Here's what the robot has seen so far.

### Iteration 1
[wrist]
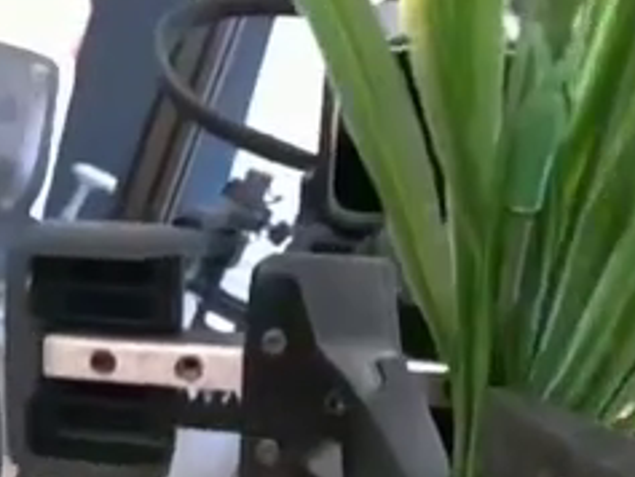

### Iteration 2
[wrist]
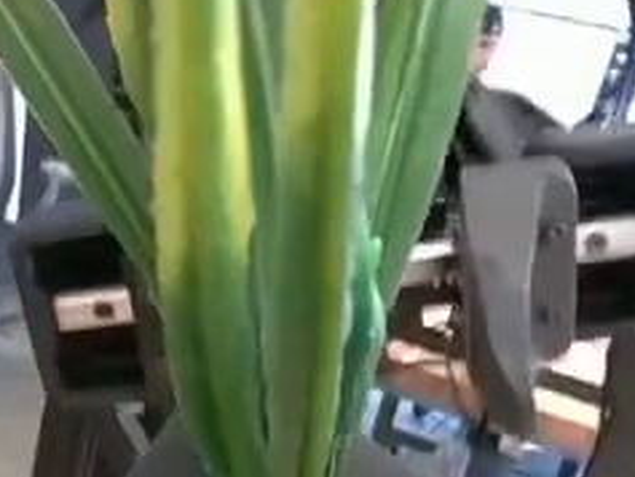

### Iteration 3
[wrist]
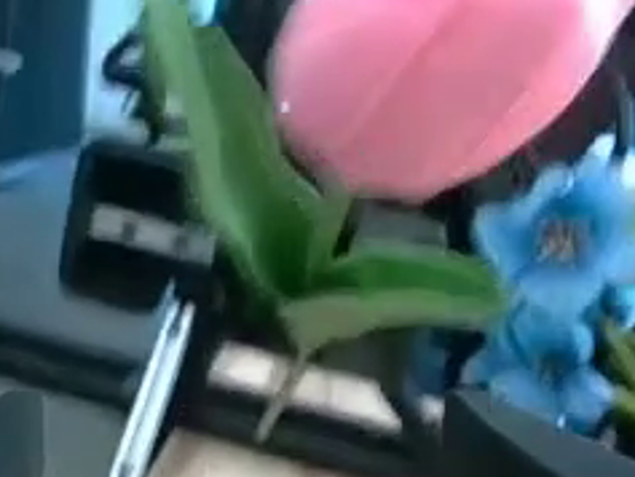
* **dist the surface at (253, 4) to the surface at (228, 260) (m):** 0.343
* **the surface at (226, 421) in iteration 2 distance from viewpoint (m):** 0.075
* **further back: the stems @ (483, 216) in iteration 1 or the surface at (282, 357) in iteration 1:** surface at (282, 357) in iteration 1
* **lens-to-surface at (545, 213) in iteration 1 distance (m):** 0.116
